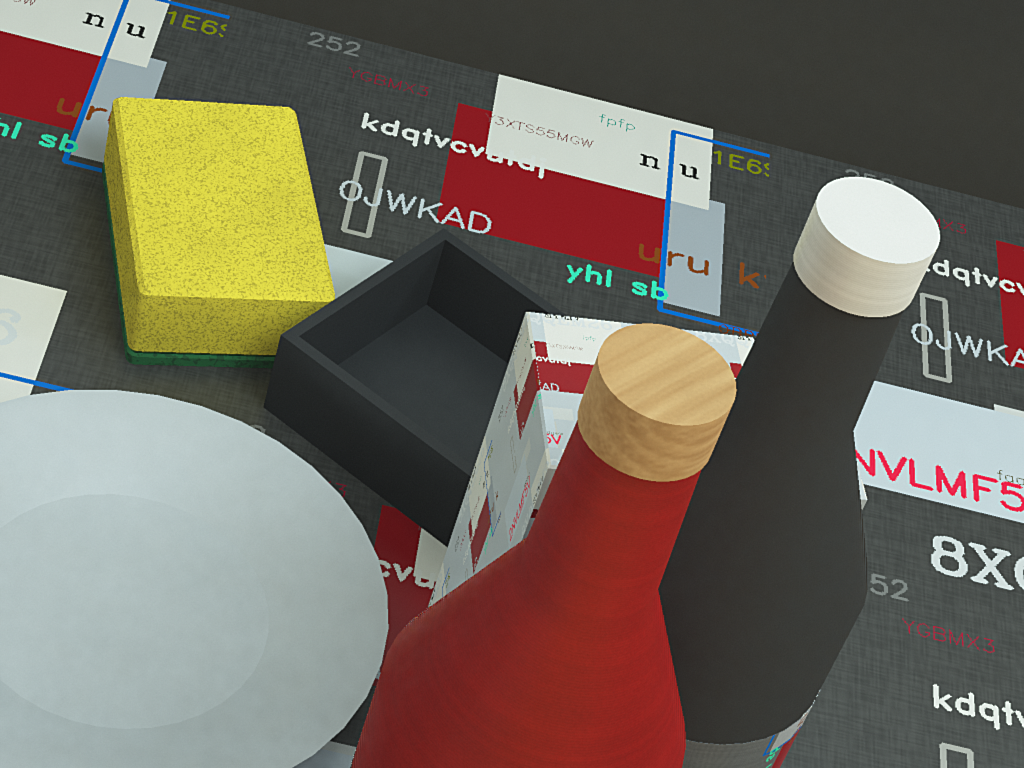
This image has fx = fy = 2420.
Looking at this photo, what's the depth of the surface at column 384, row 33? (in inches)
47.1 in.
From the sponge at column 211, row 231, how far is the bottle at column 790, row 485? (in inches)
That's roughly 14.4 in.
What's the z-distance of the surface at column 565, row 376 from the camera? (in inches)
I'd estimate 28.0 in.
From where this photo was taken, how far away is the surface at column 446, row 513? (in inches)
Maybe 33.9 in.
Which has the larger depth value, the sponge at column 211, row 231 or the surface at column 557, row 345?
The sponge at column 211, row 231, I'd say.
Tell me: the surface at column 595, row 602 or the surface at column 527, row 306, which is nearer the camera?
The surface at column 595, row 602, by the look of it.
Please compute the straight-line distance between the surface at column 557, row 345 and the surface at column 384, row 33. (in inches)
Close to 20.0 in.
